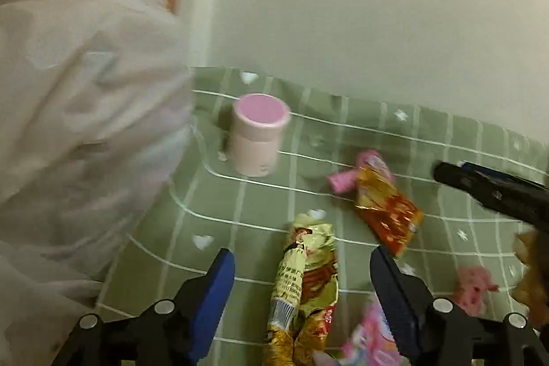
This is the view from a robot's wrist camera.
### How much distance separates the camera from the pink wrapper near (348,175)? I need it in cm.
The depth is 27.6 cm.

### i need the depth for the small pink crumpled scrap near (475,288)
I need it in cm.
Looks like 21.6 cm.

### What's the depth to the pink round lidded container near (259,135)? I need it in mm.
I'd say 229 mm.

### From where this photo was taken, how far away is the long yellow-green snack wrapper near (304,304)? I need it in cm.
Somewhere near 18.2 cm.

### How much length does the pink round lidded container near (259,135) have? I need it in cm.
It's 8.0 cm long.

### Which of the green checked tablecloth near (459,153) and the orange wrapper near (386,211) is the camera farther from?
The green checked tablecloth.

